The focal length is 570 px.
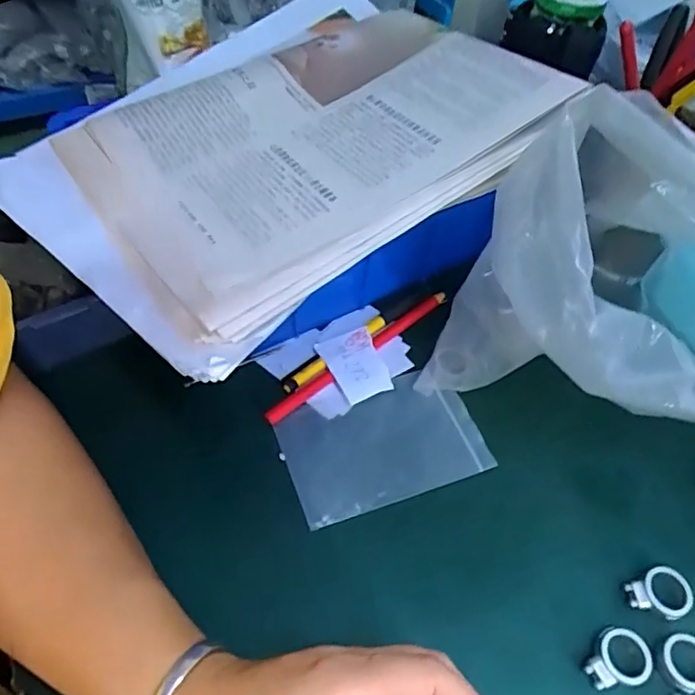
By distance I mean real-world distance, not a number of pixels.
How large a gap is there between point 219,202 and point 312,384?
0.430ft

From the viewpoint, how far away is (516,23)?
1.339 feet

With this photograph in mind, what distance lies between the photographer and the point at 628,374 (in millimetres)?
279

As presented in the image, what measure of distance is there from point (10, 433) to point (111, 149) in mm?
211

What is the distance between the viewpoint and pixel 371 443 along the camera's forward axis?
360 mm

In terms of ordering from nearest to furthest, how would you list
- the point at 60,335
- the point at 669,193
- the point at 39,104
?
the point at 669,193
the point at 60,335
the point at 39,104

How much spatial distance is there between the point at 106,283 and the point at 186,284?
0.047 metres

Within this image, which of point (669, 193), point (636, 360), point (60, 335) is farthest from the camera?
point (60, 335)

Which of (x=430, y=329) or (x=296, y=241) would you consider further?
(x=430, y=329)

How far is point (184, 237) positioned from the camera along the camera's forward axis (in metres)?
0.325

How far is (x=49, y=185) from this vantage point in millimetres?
362

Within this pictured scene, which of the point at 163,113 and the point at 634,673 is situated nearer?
the point at 634,673

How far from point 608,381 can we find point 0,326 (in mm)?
297

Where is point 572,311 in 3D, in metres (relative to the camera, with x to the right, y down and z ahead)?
(0.103, -0.016, 0.262)

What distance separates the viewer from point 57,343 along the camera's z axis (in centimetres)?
35.3

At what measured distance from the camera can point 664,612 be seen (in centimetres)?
30.9

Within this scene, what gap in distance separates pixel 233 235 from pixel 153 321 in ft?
0.229

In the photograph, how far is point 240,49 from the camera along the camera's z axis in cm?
43.3

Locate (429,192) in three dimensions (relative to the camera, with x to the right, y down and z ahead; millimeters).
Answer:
(47, -88, 322)

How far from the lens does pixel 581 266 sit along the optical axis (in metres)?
0.252

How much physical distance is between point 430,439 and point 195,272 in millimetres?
180

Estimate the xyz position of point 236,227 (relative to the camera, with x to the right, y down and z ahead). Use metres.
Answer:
(-0.065, -0.070, 0.330)

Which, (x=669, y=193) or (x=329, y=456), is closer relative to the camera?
(x=669, y=193)
